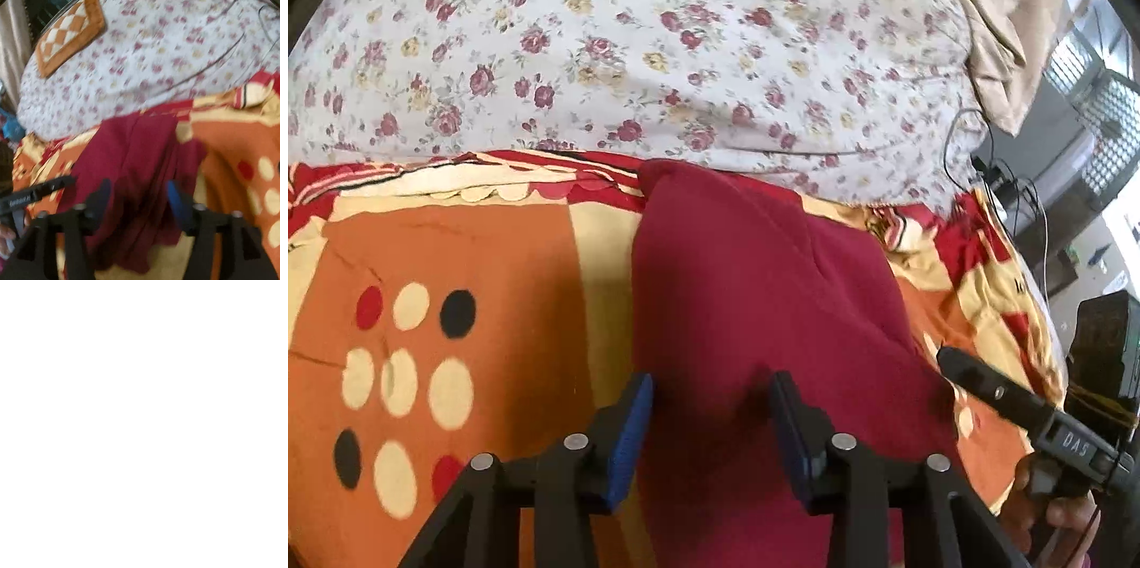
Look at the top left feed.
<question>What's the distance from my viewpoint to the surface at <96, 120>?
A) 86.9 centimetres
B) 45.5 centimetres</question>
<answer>B</answer>
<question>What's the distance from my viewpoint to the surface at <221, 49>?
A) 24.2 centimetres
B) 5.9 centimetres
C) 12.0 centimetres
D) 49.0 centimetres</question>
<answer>A</answer>
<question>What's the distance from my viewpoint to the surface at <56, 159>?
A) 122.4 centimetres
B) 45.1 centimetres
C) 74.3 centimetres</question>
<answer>B</answer>
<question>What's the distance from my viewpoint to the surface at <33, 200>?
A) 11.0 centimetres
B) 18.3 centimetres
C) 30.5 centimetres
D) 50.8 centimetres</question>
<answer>A</answer>
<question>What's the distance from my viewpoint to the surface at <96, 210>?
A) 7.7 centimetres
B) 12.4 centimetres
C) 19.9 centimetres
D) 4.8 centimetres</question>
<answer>A</answer>
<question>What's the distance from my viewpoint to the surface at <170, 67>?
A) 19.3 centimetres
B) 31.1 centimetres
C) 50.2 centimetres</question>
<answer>B</answer>
